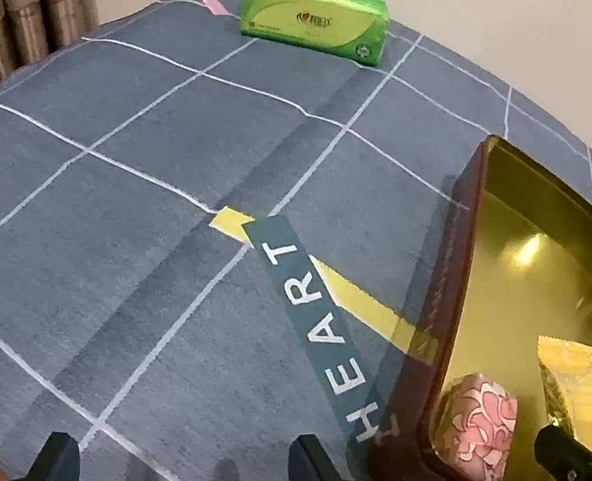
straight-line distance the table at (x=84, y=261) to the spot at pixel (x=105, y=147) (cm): 9.1
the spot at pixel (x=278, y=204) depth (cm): 24.9
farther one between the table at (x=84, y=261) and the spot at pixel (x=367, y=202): spot at pixel (x=367, y=202)
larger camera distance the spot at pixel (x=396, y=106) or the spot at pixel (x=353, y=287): spot at pixel (x=396, y=106)
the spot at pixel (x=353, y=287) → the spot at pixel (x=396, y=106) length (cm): 20.0
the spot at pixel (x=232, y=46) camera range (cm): 36.8
